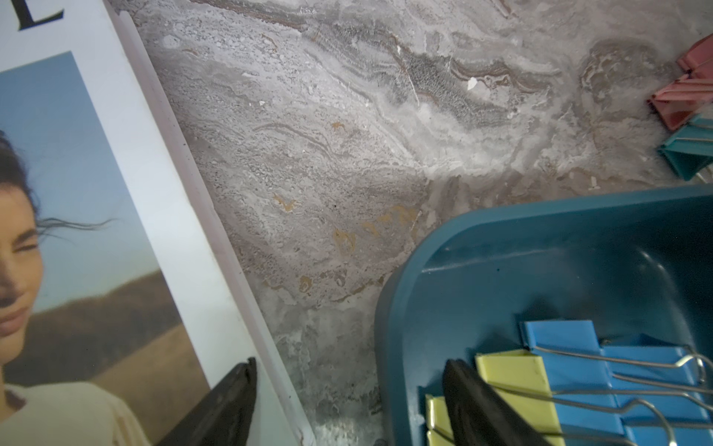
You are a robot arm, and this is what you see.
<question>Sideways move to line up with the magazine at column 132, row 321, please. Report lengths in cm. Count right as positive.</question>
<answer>-8.1</answer>
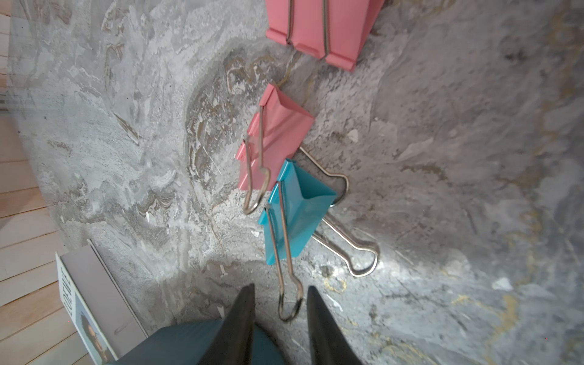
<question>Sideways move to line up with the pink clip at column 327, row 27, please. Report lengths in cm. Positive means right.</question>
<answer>1.9</answer>
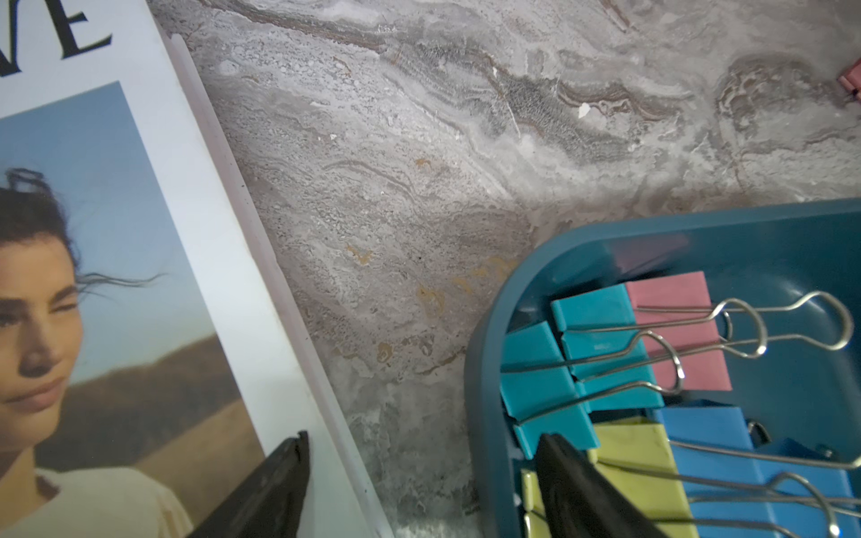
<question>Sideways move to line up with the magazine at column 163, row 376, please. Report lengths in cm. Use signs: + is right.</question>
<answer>-8.1</answer>
